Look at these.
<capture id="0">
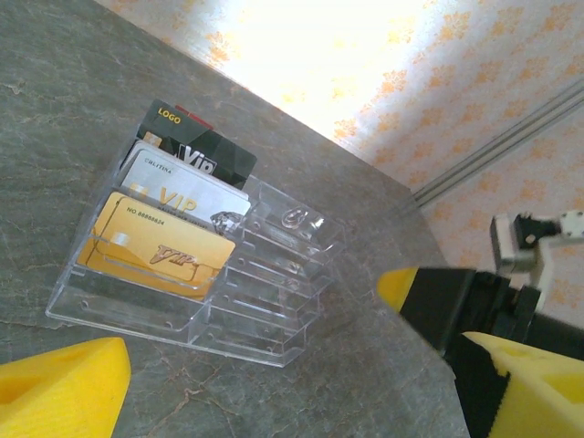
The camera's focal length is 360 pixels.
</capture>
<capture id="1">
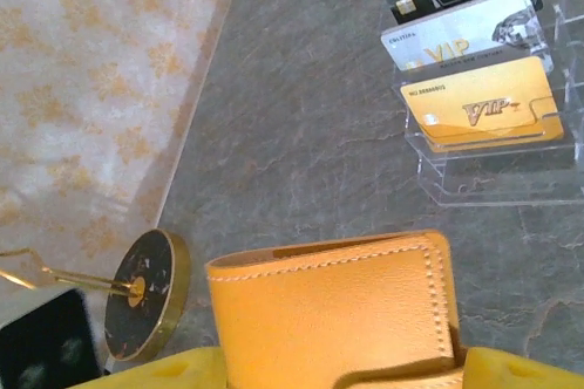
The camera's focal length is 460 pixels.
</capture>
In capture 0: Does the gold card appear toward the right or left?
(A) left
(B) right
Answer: (A)
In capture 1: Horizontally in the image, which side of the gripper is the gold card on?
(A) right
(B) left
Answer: (A)
